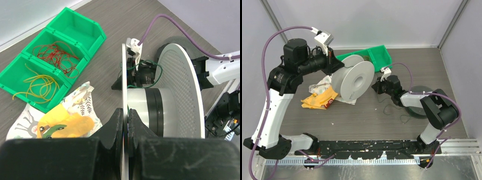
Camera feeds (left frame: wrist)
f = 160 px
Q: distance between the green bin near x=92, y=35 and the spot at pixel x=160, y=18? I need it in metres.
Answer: That's roughly 0.350 meters.
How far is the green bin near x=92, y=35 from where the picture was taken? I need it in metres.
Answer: Estimated at 0.667 meters.
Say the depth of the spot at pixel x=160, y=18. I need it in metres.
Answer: About 0.776 meters from the camera.
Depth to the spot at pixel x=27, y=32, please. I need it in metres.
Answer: Depth: 0.652 meters.
